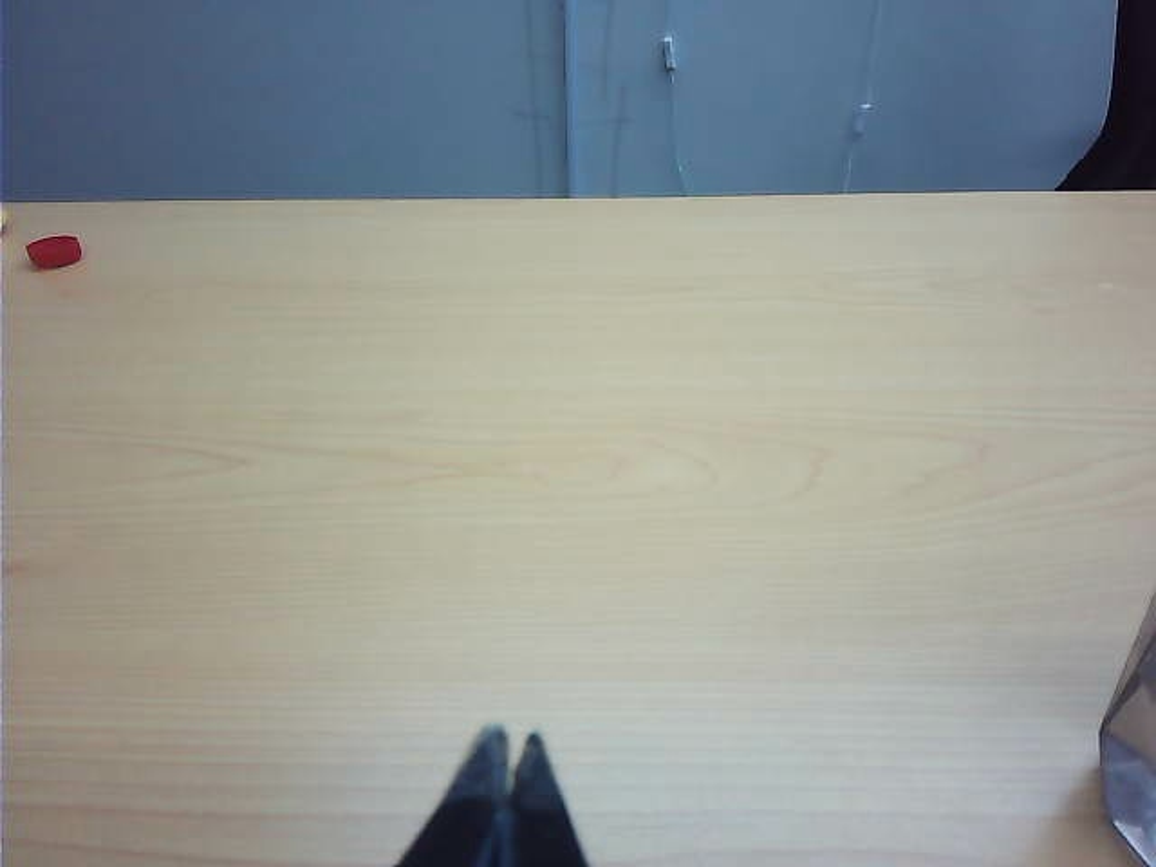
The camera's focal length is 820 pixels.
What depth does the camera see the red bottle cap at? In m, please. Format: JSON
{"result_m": 0.574}

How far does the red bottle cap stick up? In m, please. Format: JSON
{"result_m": 0.016}

